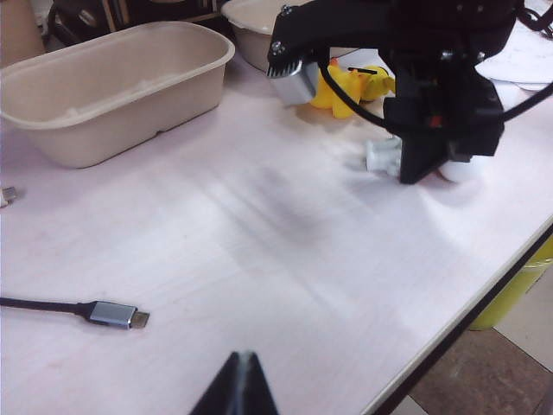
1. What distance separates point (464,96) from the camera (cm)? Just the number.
18.2
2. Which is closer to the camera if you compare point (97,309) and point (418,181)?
point (97,309)
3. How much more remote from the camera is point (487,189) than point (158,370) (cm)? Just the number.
9.0
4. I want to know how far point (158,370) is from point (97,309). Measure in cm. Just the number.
4.6
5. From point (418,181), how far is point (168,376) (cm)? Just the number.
19.9
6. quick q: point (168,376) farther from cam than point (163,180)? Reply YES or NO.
NO
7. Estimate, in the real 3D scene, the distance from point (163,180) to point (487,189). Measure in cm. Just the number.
23.0
